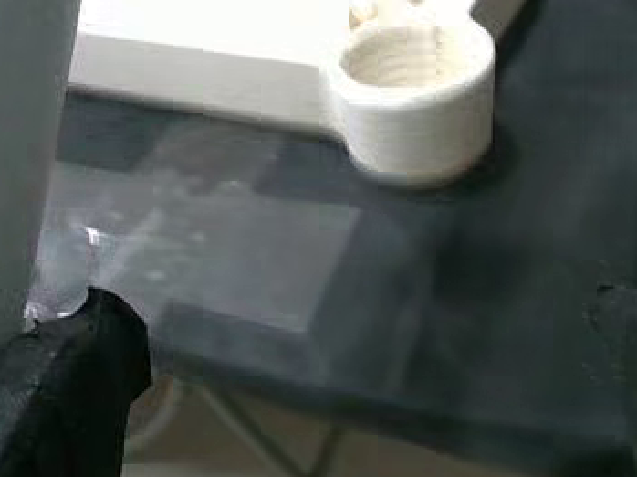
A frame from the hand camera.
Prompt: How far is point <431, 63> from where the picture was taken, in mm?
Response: 279 mm

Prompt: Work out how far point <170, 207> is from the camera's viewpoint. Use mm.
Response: 288 mm

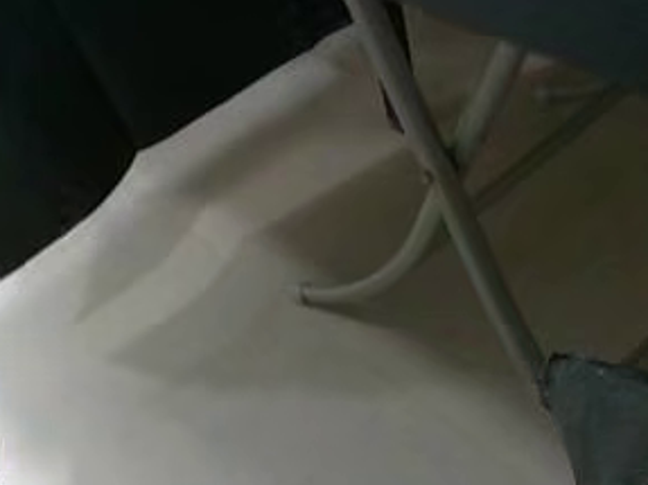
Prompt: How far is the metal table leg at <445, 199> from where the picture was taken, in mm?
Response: 678 mm

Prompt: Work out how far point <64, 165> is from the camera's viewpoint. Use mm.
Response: 909 mm

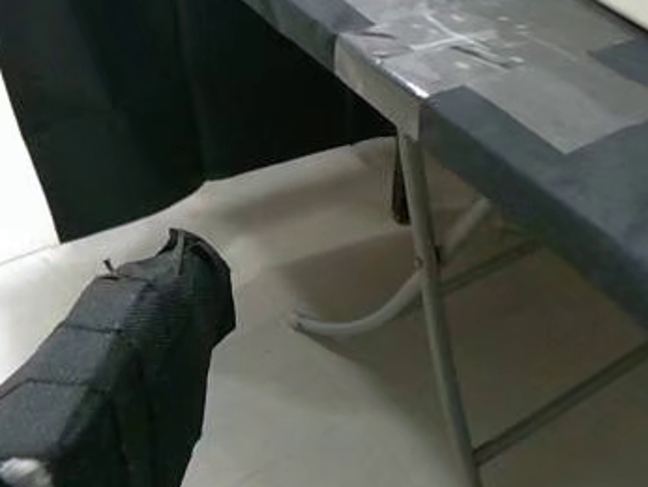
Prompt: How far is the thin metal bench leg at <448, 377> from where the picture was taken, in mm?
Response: 737 mm

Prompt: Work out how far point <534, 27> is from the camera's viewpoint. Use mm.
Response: 293 mm

